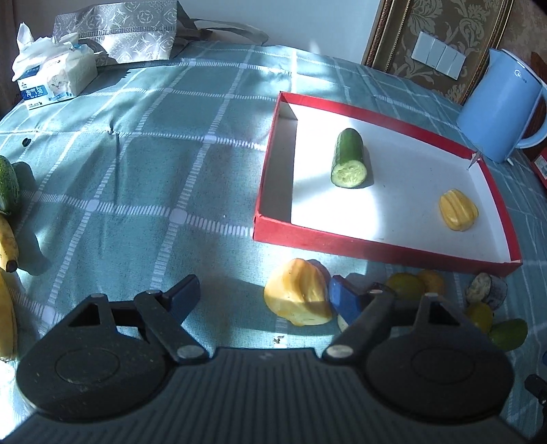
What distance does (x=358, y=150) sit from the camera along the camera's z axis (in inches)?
8.88

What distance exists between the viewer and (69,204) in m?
0.188

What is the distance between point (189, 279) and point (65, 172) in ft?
0.680

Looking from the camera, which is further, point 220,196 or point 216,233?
point 220,196

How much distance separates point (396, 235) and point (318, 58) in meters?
0.431

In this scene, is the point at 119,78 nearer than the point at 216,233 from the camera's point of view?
No

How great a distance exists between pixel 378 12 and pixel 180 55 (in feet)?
1.545

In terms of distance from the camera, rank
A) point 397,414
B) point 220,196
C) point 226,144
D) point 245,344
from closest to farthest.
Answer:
point 397,414 < point 245,344 < point 220,196 < point 226,144

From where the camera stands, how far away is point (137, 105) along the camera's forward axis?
28.7 centimetres

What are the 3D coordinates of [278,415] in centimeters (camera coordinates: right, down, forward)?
(0.3, 4.0, 4.0)

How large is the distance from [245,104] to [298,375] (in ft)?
1.036

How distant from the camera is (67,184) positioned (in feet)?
0.655

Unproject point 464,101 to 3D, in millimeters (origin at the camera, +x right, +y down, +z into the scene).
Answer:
(631, -365, 560)

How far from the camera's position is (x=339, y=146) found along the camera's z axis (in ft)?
0.761

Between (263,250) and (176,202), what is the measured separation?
81mm

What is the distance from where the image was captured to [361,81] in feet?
1.397

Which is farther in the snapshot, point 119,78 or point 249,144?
point 119,78

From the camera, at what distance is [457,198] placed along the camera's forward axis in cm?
22.5

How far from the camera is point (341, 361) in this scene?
57 mm

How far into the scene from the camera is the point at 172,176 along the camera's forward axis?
0.217 metres

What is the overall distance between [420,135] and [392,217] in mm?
152

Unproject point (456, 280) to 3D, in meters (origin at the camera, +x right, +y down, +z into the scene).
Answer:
(0.191, 0.063, 0.195)

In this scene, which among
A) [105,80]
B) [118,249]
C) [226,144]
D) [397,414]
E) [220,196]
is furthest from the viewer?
[105,80]
